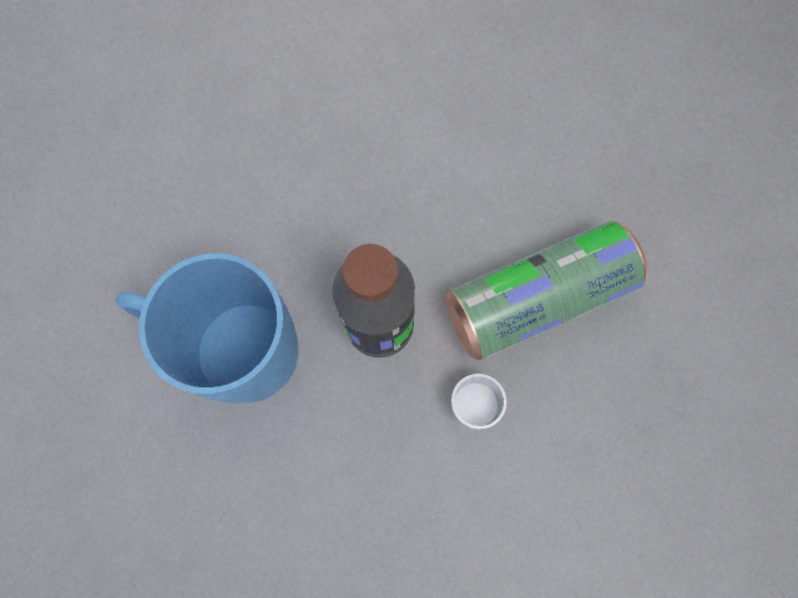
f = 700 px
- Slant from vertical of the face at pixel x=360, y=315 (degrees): 24
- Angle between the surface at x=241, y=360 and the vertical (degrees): 90
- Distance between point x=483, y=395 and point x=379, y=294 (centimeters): 14.9
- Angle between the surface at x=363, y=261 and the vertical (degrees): 90
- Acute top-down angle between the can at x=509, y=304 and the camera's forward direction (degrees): 69
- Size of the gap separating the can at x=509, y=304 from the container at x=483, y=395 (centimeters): 1.0
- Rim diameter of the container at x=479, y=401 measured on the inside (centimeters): 3.3
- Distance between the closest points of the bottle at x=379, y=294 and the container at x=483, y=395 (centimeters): 4.7
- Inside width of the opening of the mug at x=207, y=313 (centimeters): 7.9
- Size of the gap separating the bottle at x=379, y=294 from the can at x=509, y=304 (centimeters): 2.3
